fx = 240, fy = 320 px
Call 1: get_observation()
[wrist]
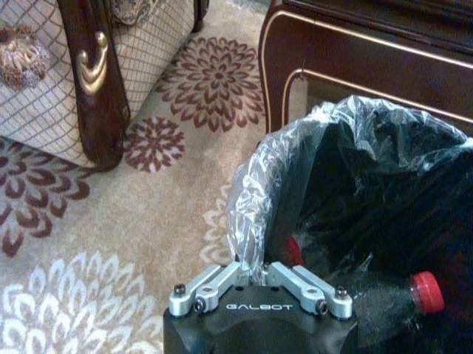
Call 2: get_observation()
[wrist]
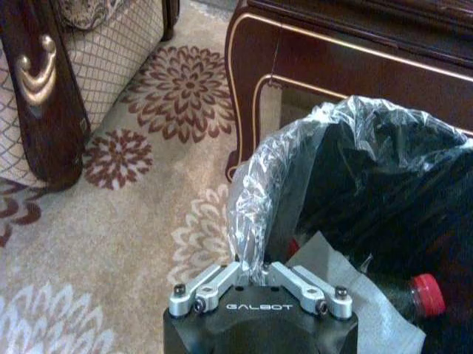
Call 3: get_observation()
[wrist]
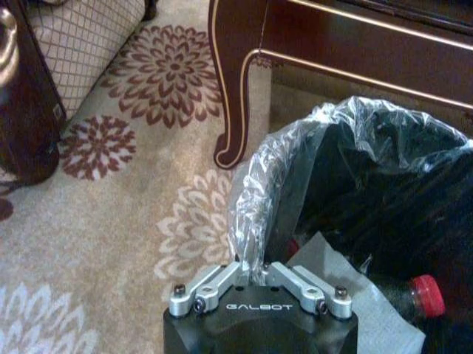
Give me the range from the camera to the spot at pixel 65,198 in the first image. 705 mm
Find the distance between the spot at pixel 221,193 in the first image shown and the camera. 777 mm
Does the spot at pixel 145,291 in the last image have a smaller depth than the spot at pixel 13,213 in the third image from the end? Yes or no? Yes
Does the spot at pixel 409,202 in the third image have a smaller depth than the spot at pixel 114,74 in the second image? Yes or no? Yes
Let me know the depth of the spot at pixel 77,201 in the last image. 633 mm
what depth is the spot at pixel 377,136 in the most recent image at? 208 mm
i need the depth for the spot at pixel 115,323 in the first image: 555 mm
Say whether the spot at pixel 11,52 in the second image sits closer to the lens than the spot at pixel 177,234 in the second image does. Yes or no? Yes
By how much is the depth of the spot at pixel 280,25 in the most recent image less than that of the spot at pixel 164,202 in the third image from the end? 232 mm
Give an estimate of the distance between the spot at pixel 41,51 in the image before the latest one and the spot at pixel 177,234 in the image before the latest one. 443 mm
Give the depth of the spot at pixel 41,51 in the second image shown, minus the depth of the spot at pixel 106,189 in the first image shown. -218 mm
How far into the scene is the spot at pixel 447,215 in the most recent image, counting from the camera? 216 mm
